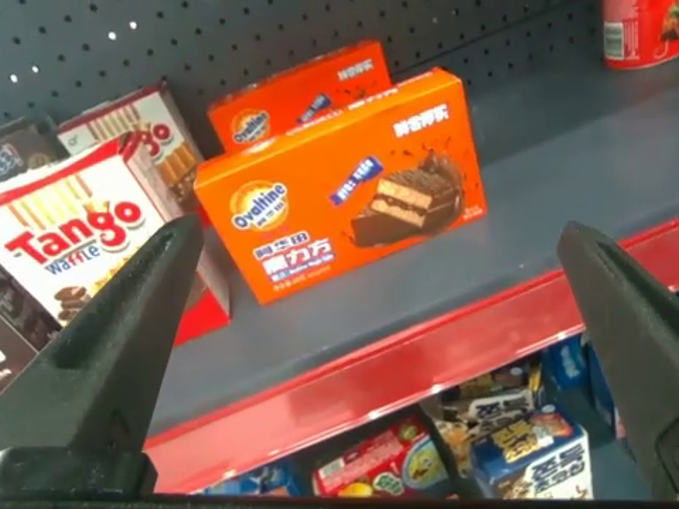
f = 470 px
Q1. From the middle of the image, which direction, left or right, should a sideways sweep go so that it reaches the border having never met the waffle box at (528, 458)?
Options: right | left
A1. left

Q2. Which way should a virtual pan shift the view, right or left, so that the waffle box at (528, 458) drifts toward the edge?
Options: left | right
A2. left

